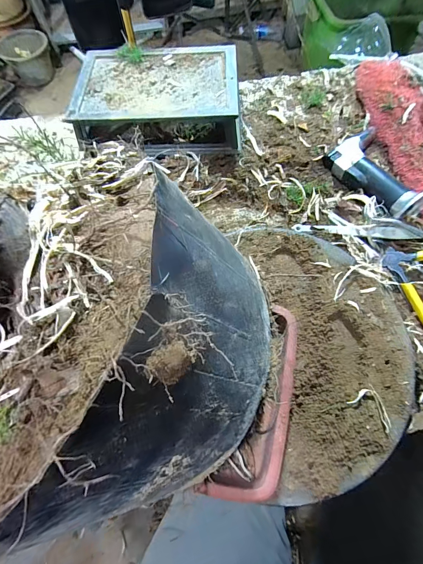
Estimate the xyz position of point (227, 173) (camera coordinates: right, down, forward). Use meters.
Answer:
(0.019, -0.131, 0.361)

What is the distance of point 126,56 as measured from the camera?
1.287 feet

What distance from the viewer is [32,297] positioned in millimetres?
124

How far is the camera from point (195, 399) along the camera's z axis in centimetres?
13.6

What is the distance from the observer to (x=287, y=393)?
8.68 inches

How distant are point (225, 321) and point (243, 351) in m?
0.024

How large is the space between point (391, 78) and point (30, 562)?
1219 mm

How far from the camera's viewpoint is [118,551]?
30.08 inches

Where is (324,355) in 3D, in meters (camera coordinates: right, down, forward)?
(0.102, 0.066, 0.271)

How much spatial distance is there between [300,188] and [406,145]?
138 millimetres

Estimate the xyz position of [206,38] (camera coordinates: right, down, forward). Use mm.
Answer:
(-24, -1199, 1475)

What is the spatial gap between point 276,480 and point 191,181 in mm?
302

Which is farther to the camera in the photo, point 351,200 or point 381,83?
point 381,83

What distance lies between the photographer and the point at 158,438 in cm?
12.5

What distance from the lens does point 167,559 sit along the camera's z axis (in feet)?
1.206

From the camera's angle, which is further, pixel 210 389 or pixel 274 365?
pixel 274 365

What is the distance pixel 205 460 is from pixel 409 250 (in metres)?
0.295

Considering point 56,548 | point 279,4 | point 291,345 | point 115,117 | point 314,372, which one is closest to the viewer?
point 291,345

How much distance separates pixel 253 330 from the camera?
175mm

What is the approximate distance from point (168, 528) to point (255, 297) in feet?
1.227

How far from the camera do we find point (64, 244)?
0.426ft

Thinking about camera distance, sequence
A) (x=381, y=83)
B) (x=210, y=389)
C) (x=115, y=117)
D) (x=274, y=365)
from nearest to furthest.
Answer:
(x=210, y=389) < (x=274, y=365) < (x=115, y=117) < (x=381, y=83)

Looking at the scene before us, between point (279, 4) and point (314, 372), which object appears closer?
point (314, 372)
